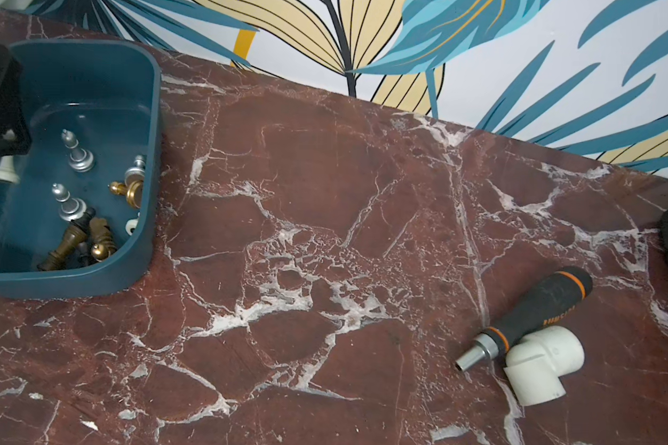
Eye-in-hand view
Question: Would someone who claims the white elbow fitting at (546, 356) lies left of the image centre be mistaken? Format: JSON
Answer: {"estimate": "yes"}

Question: With x increasing rightward, is the step dx from the image centre to the white elbow fitting positive? Format: JSON
Answer: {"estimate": "yes"}

